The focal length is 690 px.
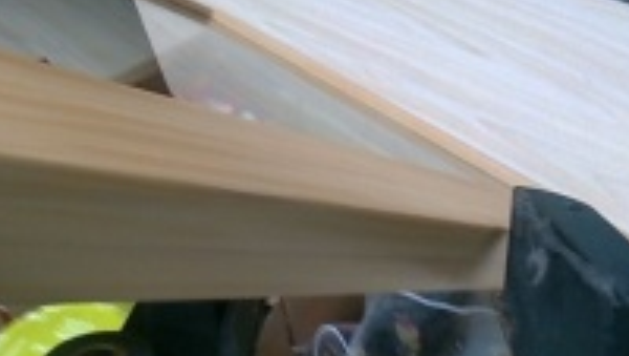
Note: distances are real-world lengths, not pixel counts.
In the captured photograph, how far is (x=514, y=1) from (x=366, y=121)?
0.268 meters

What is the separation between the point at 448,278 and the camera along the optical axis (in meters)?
0.098

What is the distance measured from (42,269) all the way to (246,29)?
0.281 m

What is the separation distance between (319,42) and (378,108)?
208 mm

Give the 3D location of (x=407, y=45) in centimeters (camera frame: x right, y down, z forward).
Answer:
(6.2, -8.8, 45.7)

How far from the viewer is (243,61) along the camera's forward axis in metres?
0.319

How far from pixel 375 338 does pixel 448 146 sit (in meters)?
0.077

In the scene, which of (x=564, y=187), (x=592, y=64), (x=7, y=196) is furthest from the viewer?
(x=592, y=64)

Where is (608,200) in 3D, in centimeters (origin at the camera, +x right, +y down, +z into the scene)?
(14.9, 1.1, 34.3)

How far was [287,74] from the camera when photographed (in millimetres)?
301

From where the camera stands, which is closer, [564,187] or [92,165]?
[92,165]

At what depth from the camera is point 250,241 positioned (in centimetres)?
6.8

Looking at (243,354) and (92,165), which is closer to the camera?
(92,165)

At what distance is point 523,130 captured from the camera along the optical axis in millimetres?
386

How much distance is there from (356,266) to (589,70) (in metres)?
0.387

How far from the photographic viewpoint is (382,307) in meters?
0.221

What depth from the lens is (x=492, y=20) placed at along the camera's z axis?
47.1 cm

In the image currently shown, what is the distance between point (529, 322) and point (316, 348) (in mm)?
149

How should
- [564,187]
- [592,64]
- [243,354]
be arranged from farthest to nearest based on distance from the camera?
[592,64] → [564,187] → [243,354]

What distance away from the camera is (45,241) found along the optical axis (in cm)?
5.4

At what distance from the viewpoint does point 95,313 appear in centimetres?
21.8

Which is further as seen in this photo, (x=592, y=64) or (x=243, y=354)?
(x=592, y=64)

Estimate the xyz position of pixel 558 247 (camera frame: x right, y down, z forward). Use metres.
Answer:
(0.029, 0.008, 0.081)
